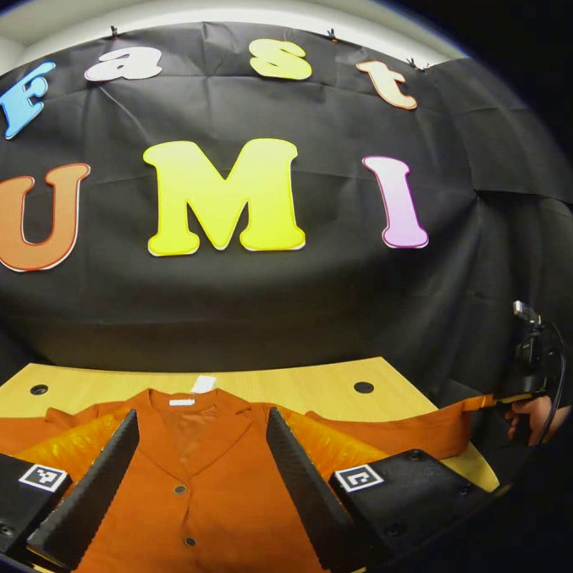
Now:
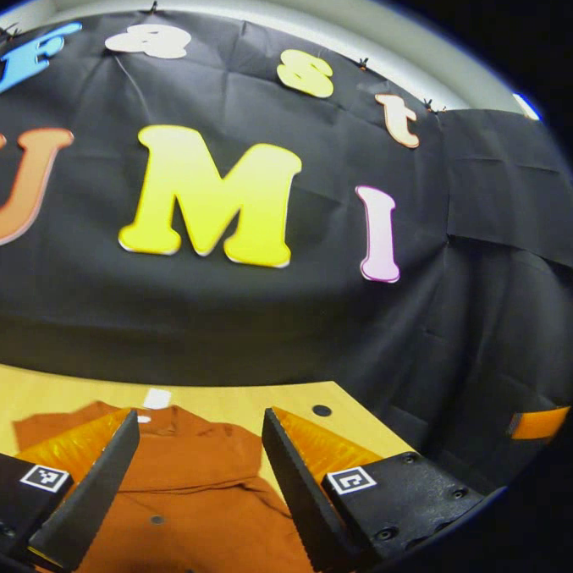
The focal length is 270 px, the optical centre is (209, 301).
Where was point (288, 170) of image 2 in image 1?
[285, 158]
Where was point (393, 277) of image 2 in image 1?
[421, 242]
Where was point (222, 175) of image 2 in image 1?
[224, 176]
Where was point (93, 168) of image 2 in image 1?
[114, 191]
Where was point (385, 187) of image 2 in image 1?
[394, 153]
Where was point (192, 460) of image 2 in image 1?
[230, 436]
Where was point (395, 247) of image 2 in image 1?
[418, 211]
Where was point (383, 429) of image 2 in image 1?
[428, 405]
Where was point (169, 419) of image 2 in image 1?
[212, 401]
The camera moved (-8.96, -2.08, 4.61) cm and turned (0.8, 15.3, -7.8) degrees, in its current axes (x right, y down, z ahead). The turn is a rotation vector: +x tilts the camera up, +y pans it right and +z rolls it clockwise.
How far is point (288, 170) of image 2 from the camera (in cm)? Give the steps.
Same point in image 1: (285, 158)
Lens distortion: too large to triangulate
Estimated depth ≈ 48.7 cm
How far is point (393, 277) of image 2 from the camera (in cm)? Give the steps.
Same point in image 1: (421, 242)
Lens distortion: too large to triangulate
Estimated depth ≈ 61.2 cm
